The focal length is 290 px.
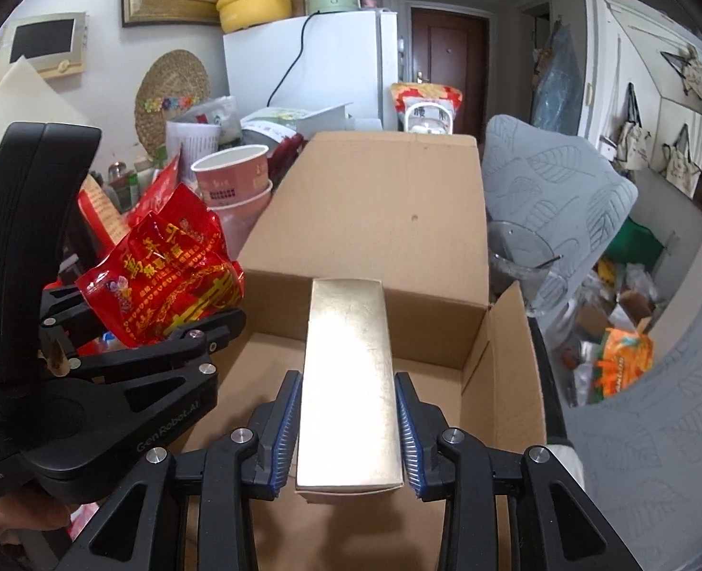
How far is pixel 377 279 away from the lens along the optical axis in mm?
236

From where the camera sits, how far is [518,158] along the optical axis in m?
0.494

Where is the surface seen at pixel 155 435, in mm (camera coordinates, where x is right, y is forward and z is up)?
(-61, 68, -46)

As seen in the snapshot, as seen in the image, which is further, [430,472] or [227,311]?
[227,311]

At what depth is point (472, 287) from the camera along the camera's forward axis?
221 mm

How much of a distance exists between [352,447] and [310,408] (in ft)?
0.067

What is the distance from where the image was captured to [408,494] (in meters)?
0.178

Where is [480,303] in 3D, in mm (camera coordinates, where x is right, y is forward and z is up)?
(102, 214, -14)

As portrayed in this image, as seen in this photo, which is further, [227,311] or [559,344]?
[559,344]

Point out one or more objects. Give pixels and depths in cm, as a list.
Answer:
- open cardboard box [377,243]: 25.3 cm
- gold box [349,381]: 10.4 cm

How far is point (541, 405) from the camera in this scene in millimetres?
109

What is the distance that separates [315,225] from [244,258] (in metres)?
0.075

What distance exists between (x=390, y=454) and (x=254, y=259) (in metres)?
0.222

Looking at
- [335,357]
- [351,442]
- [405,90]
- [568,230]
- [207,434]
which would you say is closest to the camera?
[351,442]

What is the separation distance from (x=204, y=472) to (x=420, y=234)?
23.7 centimetres

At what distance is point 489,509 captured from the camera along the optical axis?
0.047 meters

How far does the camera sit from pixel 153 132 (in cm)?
39.3

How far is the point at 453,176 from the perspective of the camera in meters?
0.285
